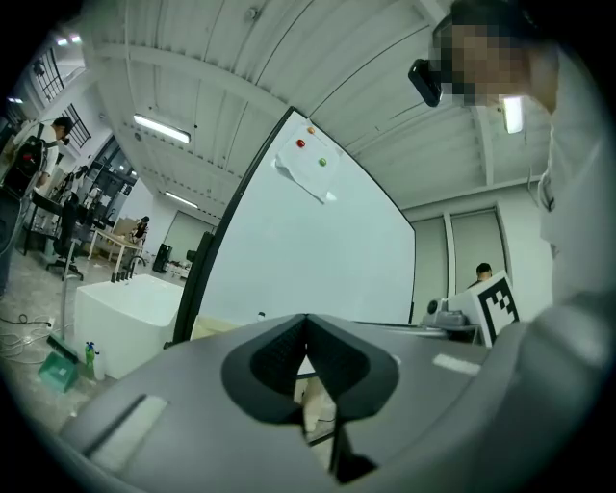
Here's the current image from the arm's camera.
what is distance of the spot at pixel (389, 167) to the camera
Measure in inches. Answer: 60.5 inches from the camera.
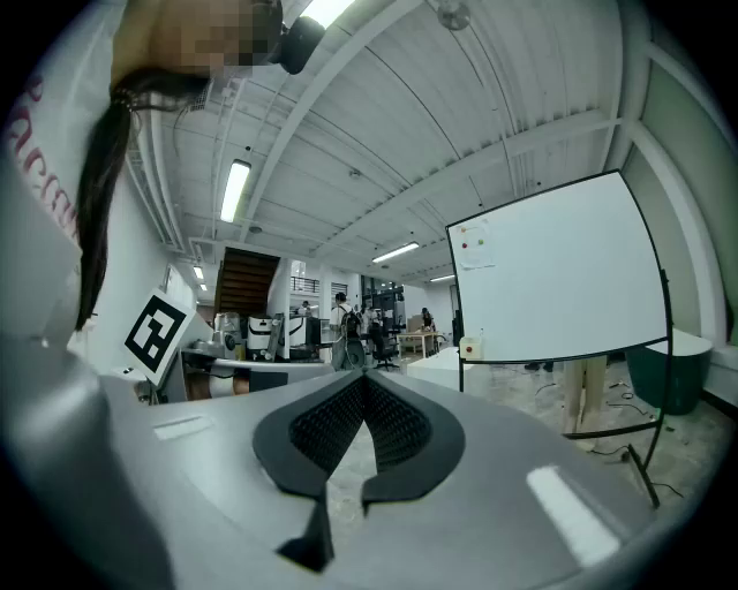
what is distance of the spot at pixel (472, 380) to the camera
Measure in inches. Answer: 58.7 inches from the camera.
